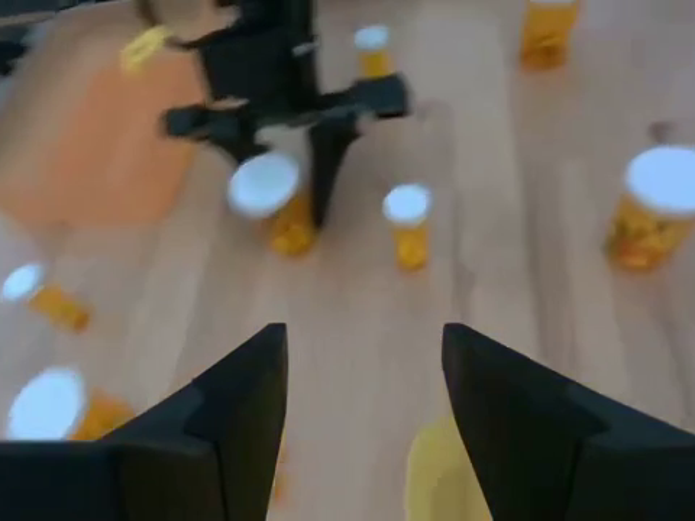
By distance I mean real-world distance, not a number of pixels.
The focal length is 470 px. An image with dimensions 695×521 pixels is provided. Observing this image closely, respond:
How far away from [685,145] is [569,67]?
0.373 feet

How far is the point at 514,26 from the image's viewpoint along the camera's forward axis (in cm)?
43.9

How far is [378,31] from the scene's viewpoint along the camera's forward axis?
0.377 metres

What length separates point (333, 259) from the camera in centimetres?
34.1

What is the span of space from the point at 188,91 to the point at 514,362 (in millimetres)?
483

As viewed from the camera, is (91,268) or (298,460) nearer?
(298,460)

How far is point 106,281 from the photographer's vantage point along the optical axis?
368 millimetres

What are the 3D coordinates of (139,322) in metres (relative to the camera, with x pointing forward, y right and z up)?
(0.342, -0.155, -0.046)

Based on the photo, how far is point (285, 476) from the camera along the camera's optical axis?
0.875 feet

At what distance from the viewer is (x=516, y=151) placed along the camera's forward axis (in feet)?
1.193

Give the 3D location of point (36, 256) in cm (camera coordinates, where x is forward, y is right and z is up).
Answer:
(39.6, -27.3, 0.3)

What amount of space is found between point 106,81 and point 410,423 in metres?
0.497

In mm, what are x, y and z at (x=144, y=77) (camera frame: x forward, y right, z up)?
(512, -227, 204)

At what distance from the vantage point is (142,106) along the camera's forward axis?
48.3 centimetres

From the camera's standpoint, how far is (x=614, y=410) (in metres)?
0.066

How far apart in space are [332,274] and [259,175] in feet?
0.280

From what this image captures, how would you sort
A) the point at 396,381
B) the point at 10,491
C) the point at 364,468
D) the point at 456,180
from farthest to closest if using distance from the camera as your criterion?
the point at 456,180
the point at 396,381
the point at 364,468
the point at 10,491

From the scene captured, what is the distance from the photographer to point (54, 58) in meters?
0.483

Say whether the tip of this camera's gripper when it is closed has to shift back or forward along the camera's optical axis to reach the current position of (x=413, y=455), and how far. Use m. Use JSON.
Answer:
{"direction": "forward", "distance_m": 0.093}

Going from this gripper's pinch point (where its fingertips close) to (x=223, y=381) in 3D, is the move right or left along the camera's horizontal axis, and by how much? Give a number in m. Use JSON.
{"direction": "left", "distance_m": 0.025}

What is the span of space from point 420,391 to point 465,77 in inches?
11.09

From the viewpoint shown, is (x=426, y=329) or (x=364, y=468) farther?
(x=426, y=329)

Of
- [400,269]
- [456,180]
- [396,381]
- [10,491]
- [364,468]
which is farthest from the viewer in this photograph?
[456,180]

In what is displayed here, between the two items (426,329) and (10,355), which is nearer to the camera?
(426,329)

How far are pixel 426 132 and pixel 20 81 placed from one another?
0.396 metres

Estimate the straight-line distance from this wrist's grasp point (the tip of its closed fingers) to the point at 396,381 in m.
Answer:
0.186

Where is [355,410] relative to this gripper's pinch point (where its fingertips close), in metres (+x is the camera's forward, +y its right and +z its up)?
(0.171, 0.000, -0.070)
